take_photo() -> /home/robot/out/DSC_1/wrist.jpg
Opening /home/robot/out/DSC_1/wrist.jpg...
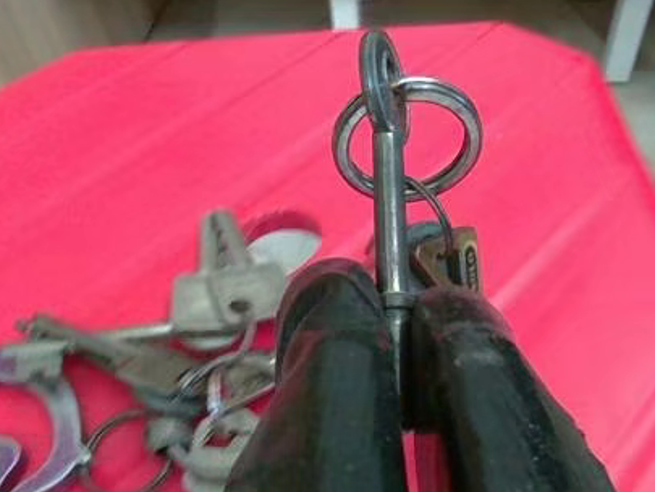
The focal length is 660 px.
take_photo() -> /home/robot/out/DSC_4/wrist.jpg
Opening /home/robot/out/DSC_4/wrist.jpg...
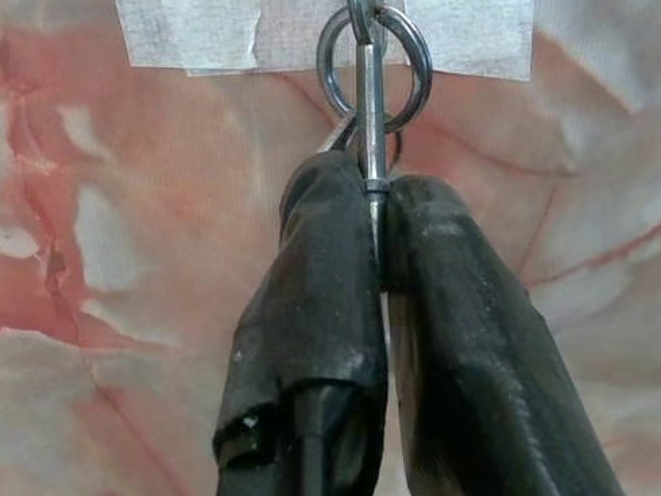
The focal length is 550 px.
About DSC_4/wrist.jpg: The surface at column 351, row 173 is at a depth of 0.102 m.
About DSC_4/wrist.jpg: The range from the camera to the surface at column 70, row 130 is 0.141 m.
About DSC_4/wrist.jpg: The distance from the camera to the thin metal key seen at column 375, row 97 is 0.127 m.
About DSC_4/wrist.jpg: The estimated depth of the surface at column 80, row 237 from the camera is 0.157 m.
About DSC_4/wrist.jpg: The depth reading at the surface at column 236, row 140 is 0.144 m.
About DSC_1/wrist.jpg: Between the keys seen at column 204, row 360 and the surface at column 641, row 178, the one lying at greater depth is the surface at column 641, row 178.
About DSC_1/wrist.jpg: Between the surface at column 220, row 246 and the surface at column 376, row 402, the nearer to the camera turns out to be the surface at column 376, row 402.
